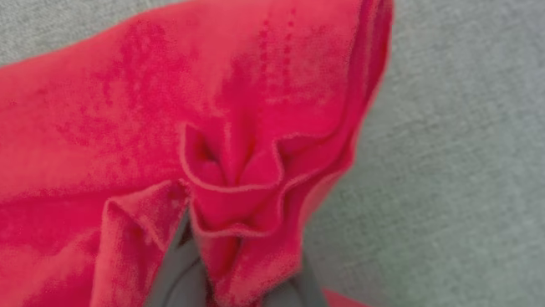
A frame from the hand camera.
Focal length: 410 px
Distance, the point at (379, 201) to the point at (38, 119) (centimeters)? Digits only.
=> 9.9
What's the distance to the point at (38, 119) from the camera position (centimeters)? Digits only.
=> 11.1
Could you estimate how far the point at (379, 201) is from the camera (centimeters)? Digits only.
=> 11.6
What's the length of the vector from the point at (460, 300) to the point at (405, 168) (centimeters)? Digits only.
=> 3.8
Range to the point at (460, 300) (centimeters)? Digits only.
=> 11.3
does the point at (454, 91) sit further than 9.8 centimeters away from the lens
=> Yes
